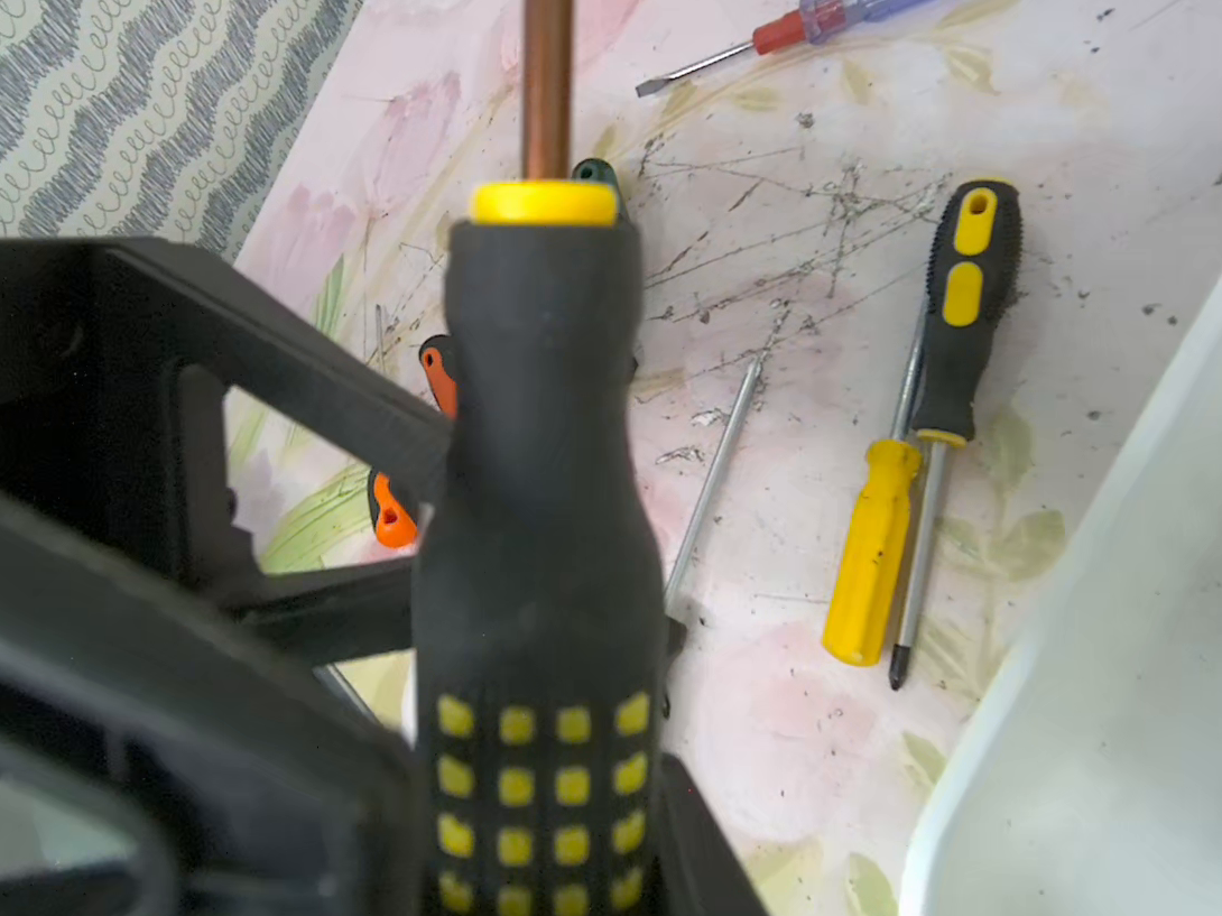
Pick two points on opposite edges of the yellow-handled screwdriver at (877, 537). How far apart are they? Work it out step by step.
True span ≈ 9.8 cm
Endpoints: (847, 661), (921, 363)
Span in pixels = √((921 - 847)² + (661 - 363)²) = 307 px
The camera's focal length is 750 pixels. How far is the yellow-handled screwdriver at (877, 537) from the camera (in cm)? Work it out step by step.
Depth = focal length · true span / span in pixels = 750 · 9.8 / 307 = 23.9 cm
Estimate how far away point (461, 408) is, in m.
0.07
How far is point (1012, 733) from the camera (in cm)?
16.9
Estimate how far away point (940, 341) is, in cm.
25.0
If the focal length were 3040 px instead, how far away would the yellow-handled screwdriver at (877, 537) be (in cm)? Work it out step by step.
Depth = focal length · true span / span in pixels = 3040 · 9.8 / 307 = 97.0 cm
